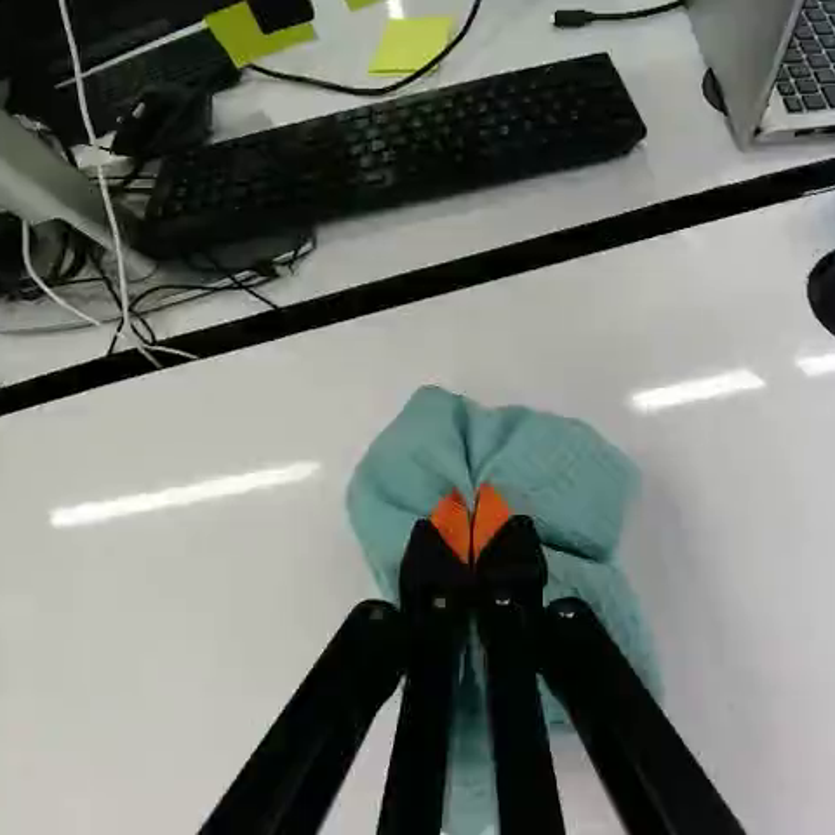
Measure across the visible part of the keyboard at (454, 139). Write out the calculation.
True size: about 43.4 cm
Endpoints: (146, 209), (630, 100)
Size in pixels = sqrt((630 - 146)^2 + (209 - 100)^2) = 496 px
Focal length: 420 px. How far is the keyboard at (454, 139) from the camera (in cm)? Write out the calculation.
Depth = focal length * true size / size in pixels = 420 * 43.4 / 496 = 36.8 cm
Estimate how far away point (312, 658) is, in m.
0.269
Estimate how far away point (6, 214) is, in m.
0.412
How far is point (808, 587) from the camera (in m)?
0.237
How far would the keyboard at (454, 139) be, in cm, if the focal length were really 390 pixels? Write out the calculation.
Depth = focal length * true size / size in pixels = 390 * 43.4 / 496 = 34.1 cm
